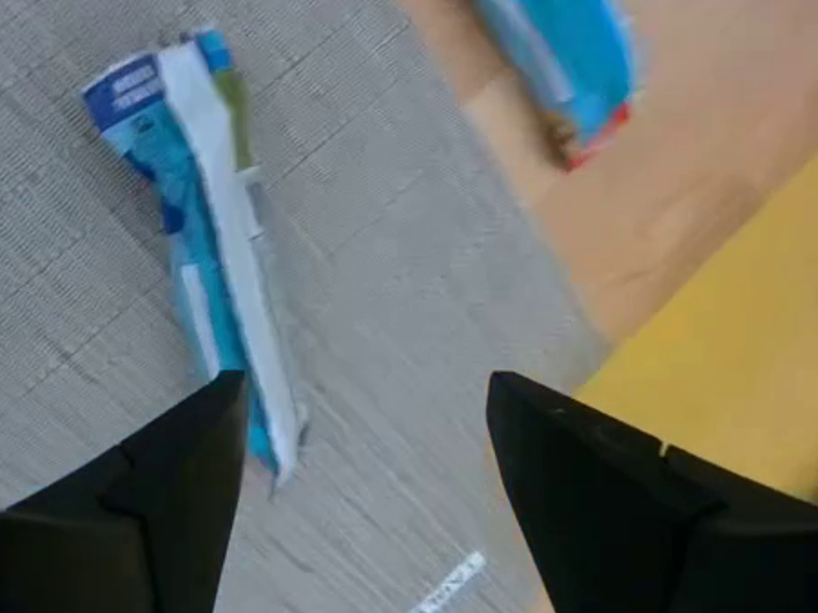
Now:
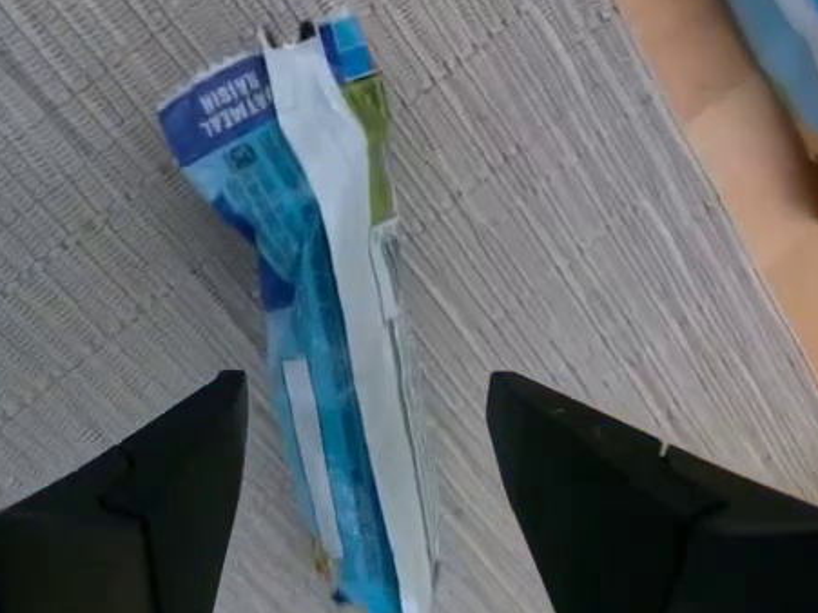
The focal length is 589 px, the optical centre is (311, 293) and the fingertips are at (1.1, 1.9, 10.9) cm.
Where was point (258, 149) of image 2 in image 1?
[154, 118]
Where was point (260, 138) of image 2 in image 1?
[155, 111]
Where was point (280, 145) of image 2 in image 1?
[169, 116]
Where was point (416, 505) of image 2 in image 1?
[284, 382]
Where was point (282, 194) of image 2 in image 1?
[172, 150]
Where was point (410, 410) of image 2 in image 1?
[274, 303]
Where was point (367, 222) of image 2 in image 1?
[234, 169]
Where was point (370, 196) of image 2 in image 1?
[235, 151]
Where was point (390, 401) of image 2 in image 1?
[258, 295]
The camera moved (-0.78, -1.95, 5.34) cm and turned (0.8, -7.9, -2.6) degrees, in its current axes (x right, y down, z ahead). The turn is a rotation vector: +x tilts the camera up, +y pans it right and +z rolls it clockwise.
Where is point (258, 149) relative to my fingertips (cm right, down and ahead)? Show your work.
Same point in image 1: (154, 118)
Lens distortion: small
Without the rotation = (154, 118) rotated by (-0.8, 7.9, 2.6) degrees = (246, 126)
Disparity in y = 126 - 149 = -23 px
Pixels from centre = 126 - 293 = -167 px
Depth = (focal length · move down - pixels from centre · move ahead) / disparity = (589 · (-1.95) - (-167) · 5.34) / (-23) = (-1148.55 - (-891.78)) / (-23) = -256.77 / (-23) = 11.2 cm
Right of the camera = (x - centre x) · depth / focal length = (258 - 311) · 11.2 / 589 = -1.0 cm
Down from the camera = (y - centre y) · depth / focal length = (149 - 293) · 11.2 / 589 = -2.7 cm
Offset = (right, down, depth) - fingertips = (-1.0, -2.7, 11.2) - (1.1, 1.9, 10.9) = (-2.1, -4.6, 0.3) cm
Between the fingers? no
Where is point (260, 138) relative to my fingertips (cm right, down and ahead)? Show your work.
Same point in image 1: (155, 111)
Lens distortion: small, but the shift is too small to rely on once the turn is undone
Estimated depth ≈ 10.4 cm
Right of the camera = (x - centre x) · depth / focal length = (260 - 311) · 10.4 / 589 = -0.9 cm
Down from the camera = (y - centre y) · depth / focal length = (138 - 293) · 10.4 / 589 = -2.7 cm
Offset = (right, down, depth) - fingertips = (-0.9, -2.7, 10.4) - (1.1, 1.9, 10.9) = (-2.0, -4.6, -0.5) cm
Between the fingers? no
